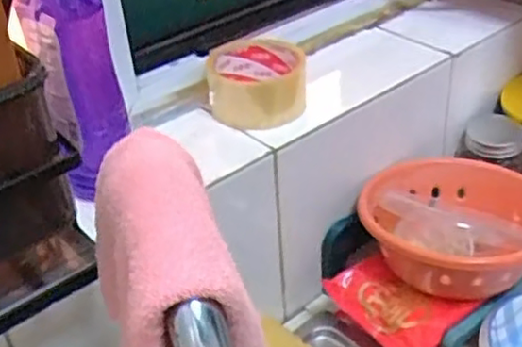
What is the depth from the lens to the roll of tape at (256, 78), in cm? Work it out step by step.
Edges: (206, 82), (306, 82)
True span across the view ≈ 9.3 cm
Span in the image = 306 − 206 = 100 px
Focal length ≈ 680 px
Depth = focal length × true span / span in the image = 680 × 9.3 / 100 = 63.2 cm
